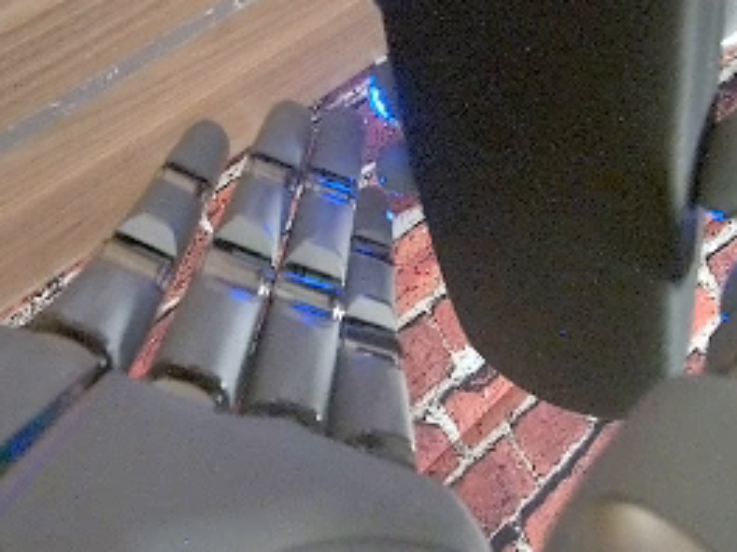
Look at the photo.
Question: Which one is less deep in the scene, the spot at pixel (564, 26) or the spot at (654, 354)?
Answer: spot at pixel (564, 26)

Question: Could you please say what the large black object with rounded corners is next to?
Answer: The grey robotic fingers.

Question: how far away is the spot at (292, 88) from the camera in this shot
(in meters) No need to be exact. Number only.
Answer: 0.53

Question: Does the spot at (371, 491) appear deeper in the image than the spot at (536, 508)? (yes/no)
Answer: no

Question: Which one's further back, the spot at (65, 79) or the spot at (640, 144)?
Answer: spot at (65, 79)

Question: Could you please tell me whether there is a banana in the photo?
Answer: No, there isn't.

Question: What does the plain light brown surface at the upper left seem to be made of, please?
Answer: Wood, or a wood-look material.

